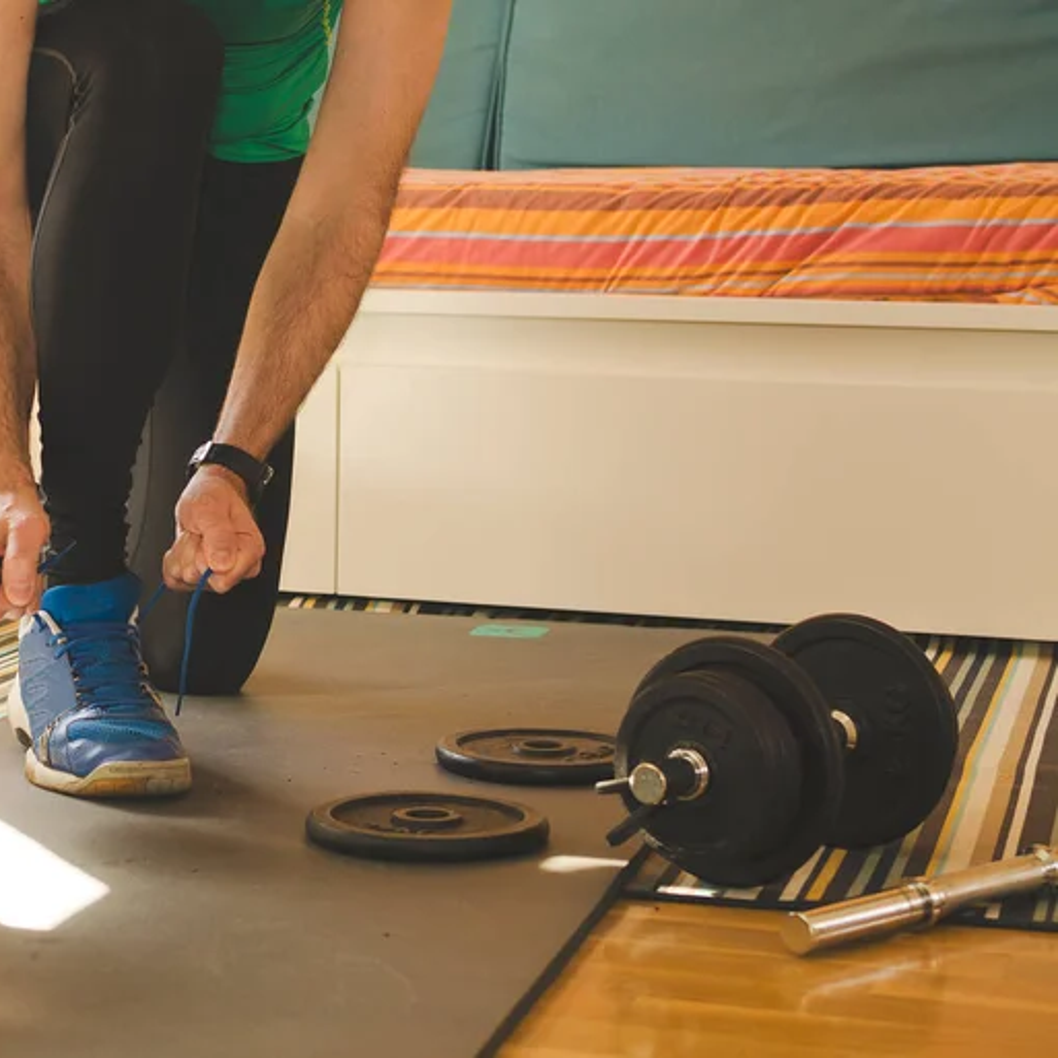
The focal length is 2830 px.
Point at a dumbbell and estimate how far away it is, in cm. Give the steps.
Position in the image: (782, 747)
Endpoints: (601, 792), (951, 702)
Apparent size = sqrt((951 - 601)^2 + (792 - 702)^2) = 361 px
Physical size ≈ 27.3 cm
Distance = focal length * physical size / apparent size = 2830 * 27.3 / 361 = 214.0 cm
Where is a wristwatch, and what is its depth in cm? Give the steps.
Position in the image: (236, 467)
Endpoints: (196, 450), (269, 481)
Apparent size = sqrt((269 - 196)^2 + (481 - 450)^2) = 79 px
Physical size ≈ 6.6 cm
Distance = focal length * physical size / apparent size = 2830 * 6.6 / 79 = 236.4 cm
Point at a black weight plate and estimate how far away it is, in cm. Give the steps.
Position in the image: (427, 828)
Endpoints: (306, 825), (549, 830)
Apparent size = sqrt((549 - 306)^2 + (830 - 825)^2) = 243 px
Physical size ≈ 19.6 cm
Distance = focal length * physical size / apparent size = 2830 * 19.6 / 243 = 228.3 cm
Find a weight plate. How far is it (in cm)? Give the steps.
Position in the image: (803, 733)
Endpoints: (733, 636), (797, 869)
Apparent size = sqrt((797 - 733)^2 + (869 - 636)^2) = 242 px
Physical size ≈ 18.0 cm
Distance = focal length * physical size / apparent size = 2830 * 18.0 / 242 = 210.5 cm
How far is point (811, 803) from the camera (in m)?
2.10
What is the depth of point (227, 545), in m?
2.27
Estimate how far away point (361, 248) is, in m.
2.55
